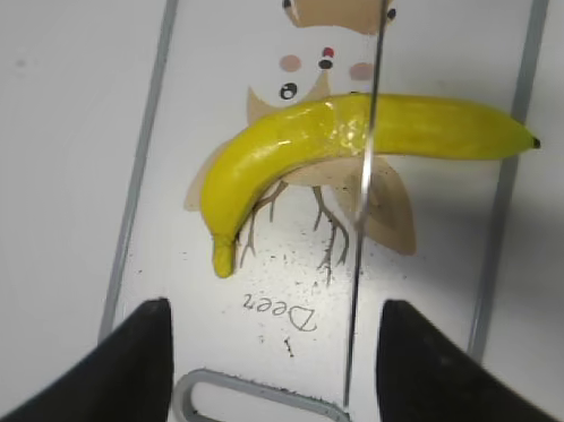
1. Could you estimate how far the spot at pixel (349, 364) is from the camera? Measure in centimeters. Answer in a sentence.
In camera coordinates, the spot at pixel (349, 364) has a depth of 32.6 cm.
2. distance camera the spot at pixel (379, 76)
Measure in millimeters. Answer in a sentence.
The distance from the camera to the spot at pixel (379, 76) is 325 mm.
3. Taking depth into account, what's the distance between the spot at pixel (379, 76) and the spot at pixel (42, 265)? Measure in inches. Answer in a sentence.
The spot at pixel (42, 265) lies at a distance from the spot at pixel (379, 76) of about 9.9 in.
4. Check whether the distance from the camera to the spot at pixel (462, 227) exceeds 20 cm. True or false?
true
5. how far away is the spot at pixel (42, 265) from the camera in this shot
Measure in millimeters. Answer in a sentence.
The z-distance from the camera to the spot at pixel (42, 265) is 371 mm.
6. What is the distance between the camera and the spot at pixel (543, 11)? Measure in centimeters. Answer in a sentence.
The z-distance from the camera to the spot at pixel (543, 11) is 30.9 cm.
